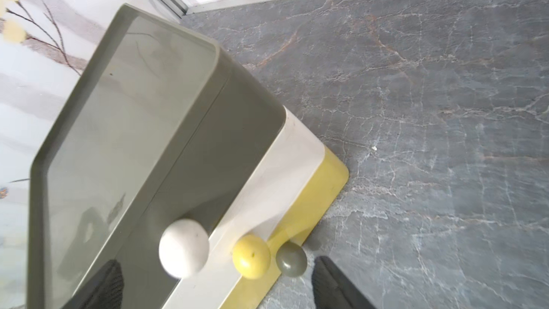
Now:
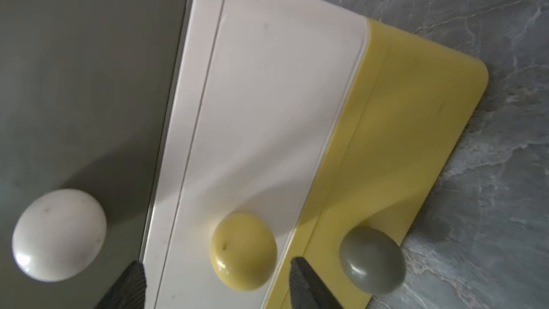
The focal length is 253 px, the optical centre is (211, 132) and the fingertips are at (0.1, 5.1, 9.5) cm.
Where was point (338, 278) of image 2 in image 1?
[273, 269]
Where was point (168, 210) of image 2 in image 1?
[220, 232]
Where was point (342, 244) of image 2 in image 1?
[278, 251]
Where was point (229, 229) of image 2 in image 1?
[252, 245]
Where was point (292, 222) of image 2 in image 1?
[265, 240]
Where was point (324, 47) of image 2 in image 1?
[310, 160]
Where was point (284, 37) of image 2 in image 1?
[298, 151]
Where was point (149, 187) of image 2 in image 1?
[215, 221]
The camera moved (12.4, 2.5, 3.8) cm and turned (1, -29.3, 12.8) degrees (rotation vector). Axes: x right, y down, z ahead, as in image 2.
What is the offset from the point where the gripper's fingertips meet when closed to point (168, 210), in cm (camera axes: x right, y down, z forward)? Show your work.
Same point in image 1: (220, 232)
Lens distortion: small
With the camera's turn undone = (220, 232) rotated by (-1, 29.3, -12.8) degrees = (394, 236)
Parallax in x = 394 - 168 = 226 px
Pixels from centre = 394 - 211 = 183 px
Depth = (focal length · move right - pixels from centre · move ahead) / parallax = (253 · 12.4 - 183 · 3.8) / 226 = (3137.2 - 695.4) / 226 = 2441.8 / 226 = 10.8 cm
Right of the camera ≈ -1.9 cm
Down from the camera ≈ 3.1 cm
From the fingertips = (right, down, depth) - fingertips = (-1.9, 3.1, 10.8) - (0.1, 5.1, 9.5) = (-2.0, -2.0, 1.3) cm
Is that point where the fingertips would close? no
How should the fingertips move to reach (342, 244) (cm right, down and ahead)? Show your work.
Same point in image 1: (278, 251)
Lens distortion: small
With the camera's turn undone = (278, 251) rotated by (-1, 29.3, -12.8) degrees = (499, 261)
Parallax in x = 499 - 342 = 157 px
Pixels from centre = 499 - 211 = 288 px
Depth = (focal length · move right - pixels from centre · move ahead) / parallax = (253 · 12.4 - 288 · 3.8) / 157 = (3137.2 - 1094.4) / 157 = 2042.8 / 157 = 13.0 cm
Right of the camera ≈ 6.7 cm
Down from the camera ≈ 5.5 cm
From the fingertips = (right, down, depth) - fingertips = (6.7, 5.5, 13.0) - (0.1, 5.1, 9.5) = (6.6, 0.4, 3.5) cm
Is that point where the fingertips would close? no
